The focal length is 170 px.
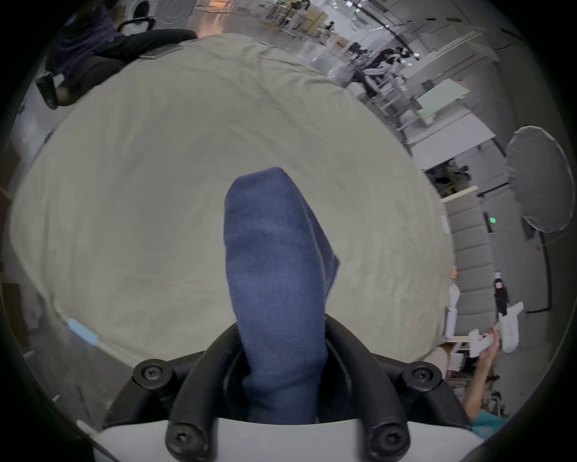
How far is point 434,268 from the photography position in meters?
0.57

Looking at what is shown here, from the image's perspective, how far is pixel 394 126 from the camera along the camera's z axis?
2.87m

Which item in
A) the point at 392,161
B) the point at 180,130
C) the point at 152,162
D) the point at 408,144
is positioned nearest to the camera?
the point at 152,162

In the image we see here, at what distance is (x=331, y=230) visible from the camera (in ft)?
0.98

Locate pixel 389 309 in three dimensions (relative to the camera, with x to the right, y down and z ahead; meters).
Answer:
(0.234, 0.181, 0.331)

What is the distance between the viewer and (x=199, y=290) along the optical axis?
0.577 feet

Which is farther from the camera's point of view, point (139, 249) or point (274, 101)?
point (274, 101)

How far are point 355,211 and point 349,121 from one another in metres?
0.38

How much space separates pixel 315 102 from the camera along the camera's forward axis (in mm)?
429

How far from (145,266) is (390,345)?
50.3 cm

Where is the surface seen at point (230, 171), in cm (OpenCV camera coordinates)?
(-8.6, -9.0, 23.5)

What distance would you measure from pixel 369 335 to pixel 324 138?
45.5 cm

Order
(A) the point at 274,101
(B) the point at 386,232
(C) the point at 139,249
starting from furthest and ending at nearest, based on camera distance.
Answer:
(B) the point at 386,232 > (A) the point at 274,101 > (C) the point at 139,249

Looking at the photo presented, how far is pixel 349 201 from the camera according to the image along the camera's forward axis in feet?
1.14

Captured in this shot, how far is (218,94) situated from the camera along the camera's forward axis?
0.863 ft

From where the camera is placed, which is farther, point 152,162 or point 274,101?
point 274,101

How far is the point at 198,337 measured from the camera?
158mm

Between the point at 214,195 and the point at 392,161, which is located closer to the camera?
the point at 214,195

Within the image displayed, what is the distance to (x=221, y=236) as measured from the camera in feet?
0.68

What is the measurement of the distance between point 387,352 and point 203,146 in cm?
56.5

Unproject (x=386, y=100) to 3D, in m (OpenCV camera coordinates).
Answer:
(2.355, -3.187, 2.891)

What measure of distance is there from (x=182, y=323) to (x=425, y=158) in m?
3.65

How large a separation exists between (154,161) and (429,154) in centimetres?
364.4
